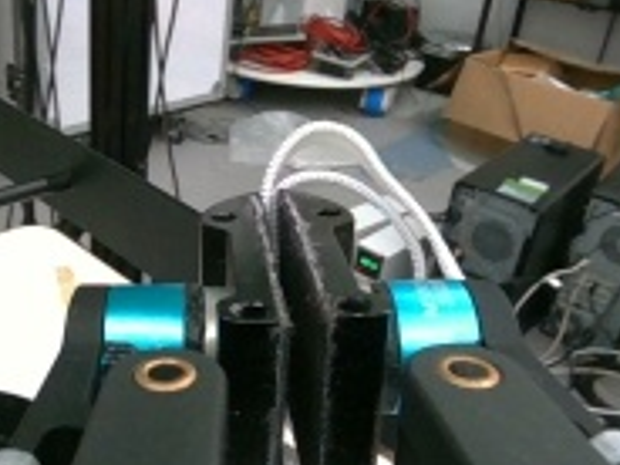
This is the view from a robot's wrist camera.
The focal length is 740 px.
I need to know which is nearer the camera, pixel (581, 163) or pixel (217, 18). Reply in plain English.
I'd say pixel (581, 163).

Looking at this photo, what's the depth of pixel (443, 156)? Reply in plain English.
I'd estimate 2.58 m.

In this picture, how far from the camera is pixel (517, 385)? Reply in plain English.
About 0.07 m.

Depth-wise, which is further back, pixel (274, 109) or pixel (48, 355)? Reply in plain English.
Farther: pixel (274, 109)

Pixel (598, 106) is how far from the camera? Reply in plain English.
About 2.27 m from the camera.

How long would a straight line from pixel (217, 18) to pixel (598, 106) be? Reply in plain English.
They're about 1.20 m apart.

